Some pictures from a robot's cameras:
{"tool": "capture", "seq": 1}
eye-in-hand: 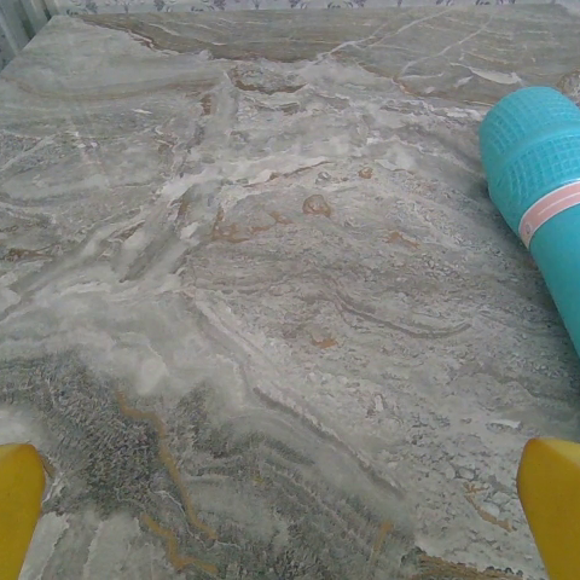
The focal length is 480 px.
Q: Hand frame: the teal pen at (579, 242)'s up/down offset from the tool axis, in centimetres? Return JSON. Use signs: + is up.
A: {"up_cm": 1.8}
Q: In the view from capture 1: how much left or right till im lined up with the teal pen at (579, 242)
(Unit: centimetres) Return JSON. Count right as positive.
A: {"right_cm": 10.2}
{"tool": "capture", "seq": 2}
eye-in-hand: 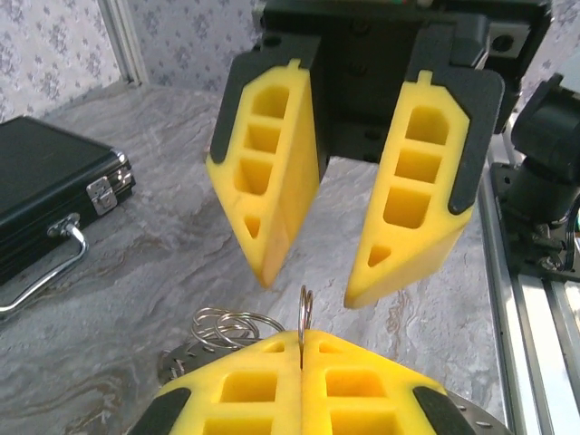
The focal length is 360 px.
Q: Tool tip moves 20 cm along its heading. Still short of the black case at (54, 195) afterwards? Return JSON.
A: {"result": true}
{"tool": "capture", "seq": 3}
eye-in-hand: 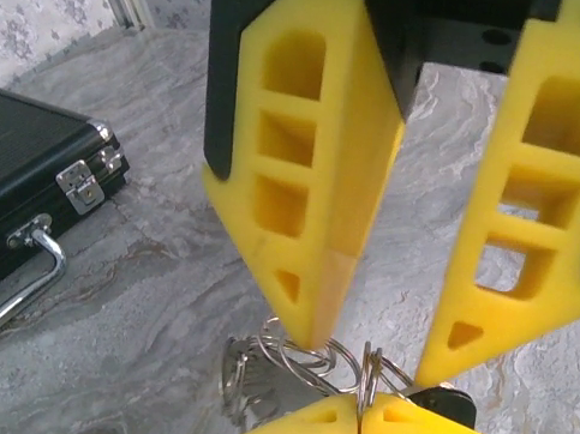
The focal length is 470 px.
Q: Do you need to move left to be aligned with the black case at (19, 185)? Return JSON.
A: {"result": true}
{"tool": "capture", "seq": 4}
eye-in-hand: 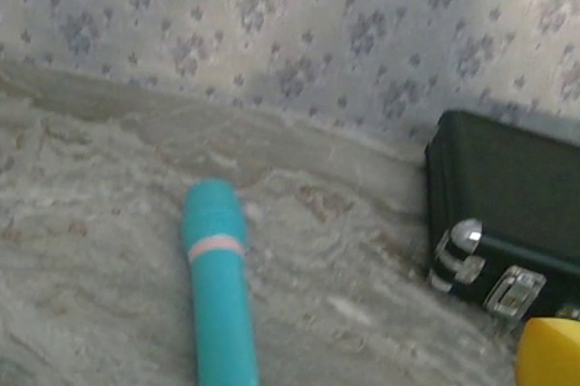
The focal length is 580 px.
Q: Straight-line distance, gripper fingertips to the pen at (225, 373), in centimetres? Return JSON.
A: {"result_cm": 23.0}
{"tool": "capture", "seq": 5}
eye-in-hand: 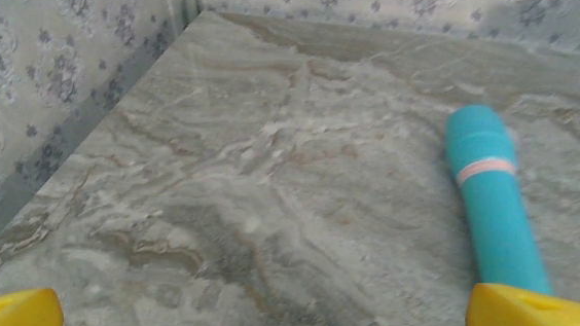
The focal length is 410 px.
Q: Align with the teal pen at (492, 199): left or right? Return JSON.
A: {"result": "right"}
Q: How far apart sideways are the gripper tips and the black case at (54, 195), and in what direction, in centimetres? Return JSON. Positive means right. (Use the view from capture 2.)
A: {"right_cm": -24.7}
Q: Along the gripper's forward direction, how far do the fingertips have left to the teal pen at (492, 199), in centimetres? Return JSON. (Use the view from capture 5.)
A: {"result_cm": 15.4}
